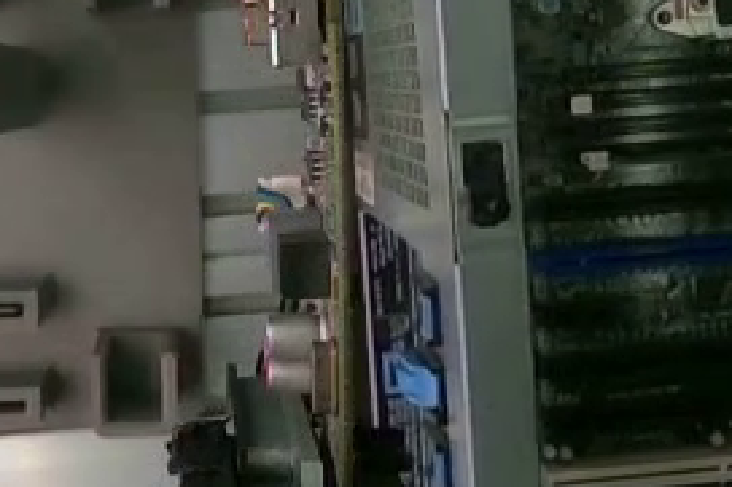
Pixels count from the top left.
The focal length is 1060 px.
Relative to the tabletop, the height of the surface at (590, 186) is 1.7 centimetres.
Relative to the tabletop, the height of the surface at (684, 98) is 1.7 centimetres.
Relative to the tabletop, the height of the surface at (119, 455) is 0.0 centimetres.
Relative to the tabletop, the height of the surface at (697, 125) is 1.7 centimetres.
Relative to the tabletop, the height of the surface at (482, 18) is 16.6 centimetres.
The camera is 40.7 centimetres above the tabletop.
